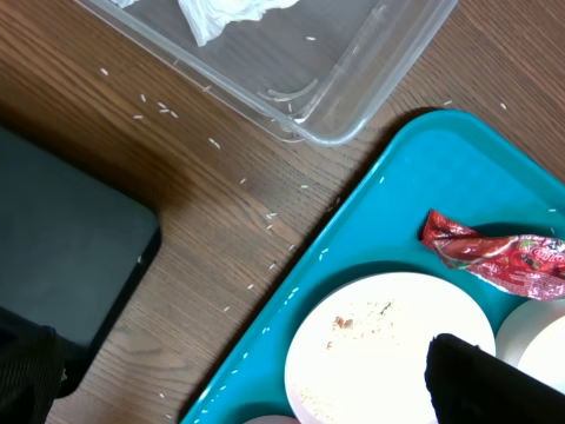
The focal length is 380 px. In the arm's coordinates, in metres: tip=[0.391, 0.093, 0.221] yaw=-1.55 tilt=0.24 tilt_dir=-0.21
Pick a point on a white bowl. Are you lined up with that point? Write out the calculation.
White bowl: at (356, 375)
Spot straight below the gripper: (230, 192)
Offset right in the image ~ 0.115 m
Offset up in the image ~ -0.169 m
Image right, in the arm's axes = (cos(yaw), sin(yaw)) = (cos(-1.55), sin(-1.55)) = (0.021, -1.000)
Image up, in the arm's axes = (-sin(yaw), cos(yaw)) = (1.000, 0.021)
Move = offset right * image right + offset up * image up = 0.115 * (0.021, -1.000) + (-0.169) * (1.000, 0.021) = (-0.167, -0.119) m
Target = tip + move = (0.391, 0.093) + (-0.167, -0.119) = (0.224, -0.026) m
Length of the move = sqrt((-0.167)**2 + (-0.119)**2) = 0.205 m
Lined up (within 0.02 m)? 0.205 >= 0.02, so no
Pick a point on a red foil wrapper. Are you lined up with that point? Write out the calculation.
Red foil wrapper: at (539, 266)
Spot straight below the gripper: (230, 192)
Offset right in the image ~ 0.244 m
Offset up in the image ~ -0.053 m
Image right, in the arm's axes = (cos(yaw), sin(yaw)) = (cos(-1.55), sin(-1.55)) = (0.021, -1.000)
Image up, in the arm's axes = (-sin(yaw), cos(yaw)) = (1.000, 0.021)
Move = offset right * image right + offset up * image up = 0.244 * (0.021, -1.000) + (-0.053) * (1.000, 0.021) = (-0.048, -0.245) m
Target = tip + move = (0.391, 0.093) + (-0.048, -0.245) = (0.343, -0.152) m
Length of the move = sqrt((-0.048)**2 + (-0.245)**2) = 0.250 m
Lined up (within 0.02 m)? 0.250 >= 0.02, so no
